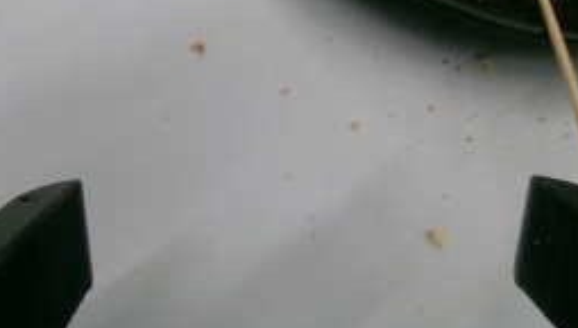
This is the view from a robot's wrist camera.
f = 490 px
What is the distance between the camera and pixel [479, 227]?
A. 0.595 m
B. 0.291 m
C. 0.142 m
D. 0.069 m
C.
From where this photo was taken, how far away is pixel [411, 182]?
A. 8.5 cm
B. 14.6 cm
B.
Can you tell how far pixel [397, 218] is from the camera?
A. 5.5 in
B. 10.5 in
A.
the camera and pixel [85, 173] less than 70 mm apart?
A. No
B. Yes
A.
